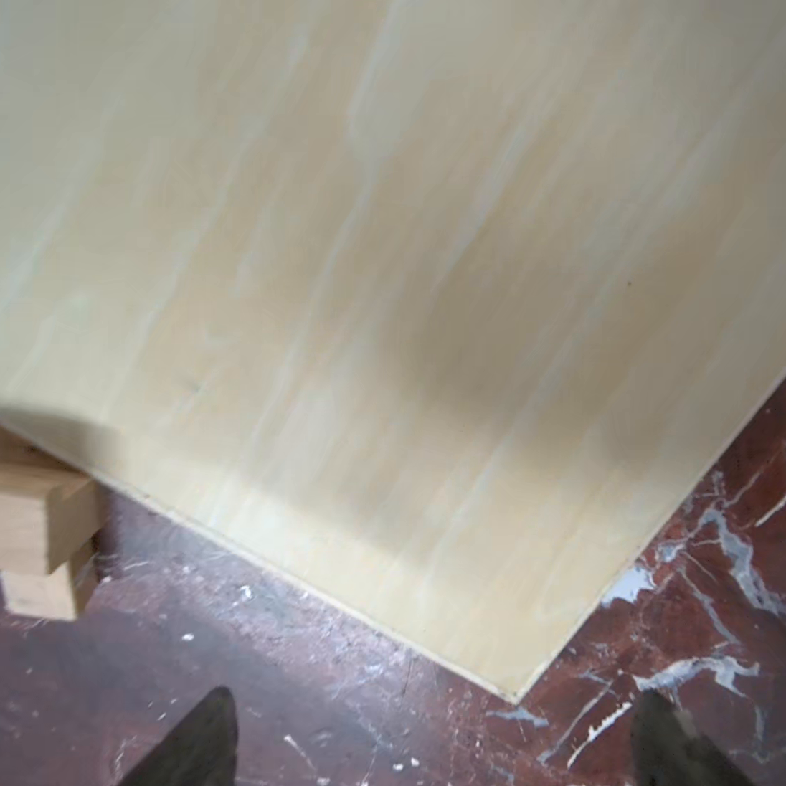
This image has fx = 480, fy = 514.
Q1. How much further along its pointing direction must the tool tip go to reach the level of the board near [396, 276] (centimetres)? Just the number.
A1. 5.6

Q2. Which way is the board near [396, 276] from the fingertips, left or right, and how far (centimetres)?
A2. left 0.9

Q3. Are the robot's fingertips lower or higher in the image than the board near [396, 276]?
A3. lower

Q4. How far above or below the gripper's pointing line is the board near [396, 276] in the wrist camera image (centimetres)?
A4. up 6.8

